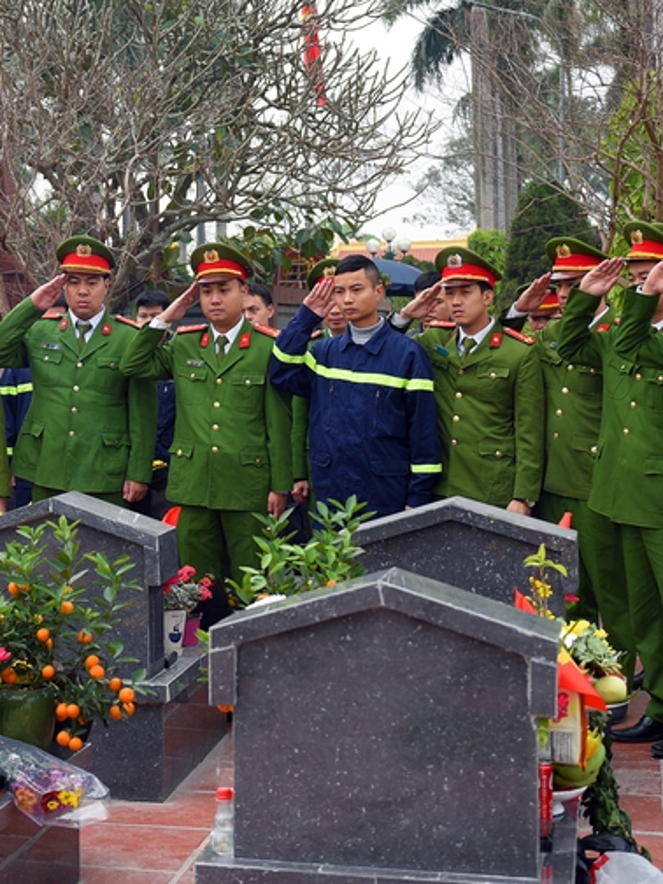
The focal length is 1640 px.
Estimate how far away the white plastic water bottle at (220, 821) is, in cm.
446.9
